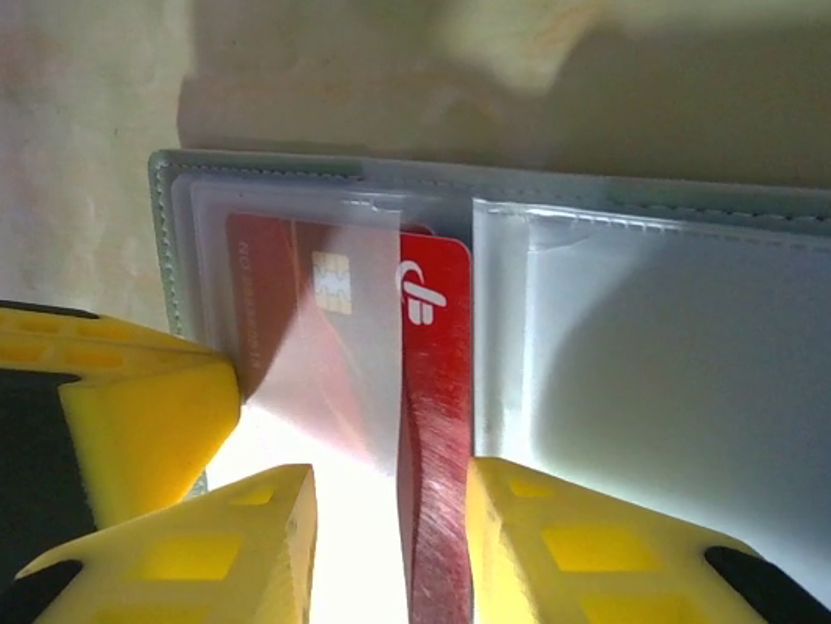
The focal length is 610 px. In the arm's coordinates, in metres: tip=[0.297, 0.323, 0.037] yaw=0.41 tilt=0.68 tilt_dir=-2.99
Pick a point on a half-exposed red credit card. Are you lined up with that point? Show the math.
Half-exposed red credit card: at (435, 392)
Where the gripper would land if it went straight down: (440, 448)
Gap right in the picture ≈ -0.001 m
Gap up in the picture ≈ 0.010 m
Picture right, in the arm's axes = (cos(yaw), sin(yaw)) = (cos(0.41), sin(0.41)) = (0.917, 0.399)
Picture up, in the arm's axes = (-sin(yaw), cos(yaw)) = (-0.399, 0.917)
Move = gap right * picture right + gap up * picture up = -0.001 * (0.917, 0.399) + 0.010 * (-0.399, 0.917) = (-0.005, 0.009) m
Goal = tip + move = (0.297, 0.323) + (-0.005, 0.009) = (0.292, 0.332) m
Distance to move = sqrt((-0.005)^2 + 0.009^2) = 0.010 m
Lined up (within 0.02 m)? 0.010 < 0.02, so yes
